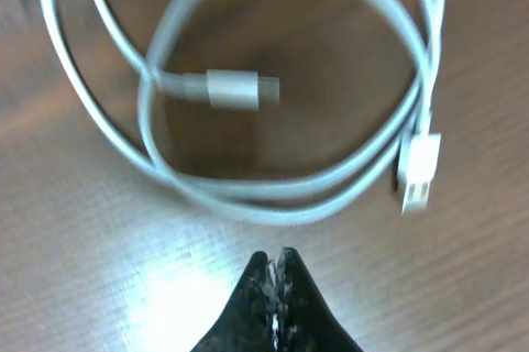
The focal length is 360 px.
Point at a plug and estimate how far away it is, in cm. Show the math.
Pixel: (418, 156)
Edges: (410, 211), (421, 134)
Span in the image = √((421 - 410)² + (211 - 134)²) = 78 px
Physical span ≈ 3.0 cm
Depth = focal length × physical span / span in the image = 360 × 3.0 / 78 = 13.8 cm
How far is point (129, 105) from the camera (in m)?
0.123
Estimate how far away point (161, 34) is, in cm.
12.0
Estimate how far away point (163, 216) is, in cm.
12.9
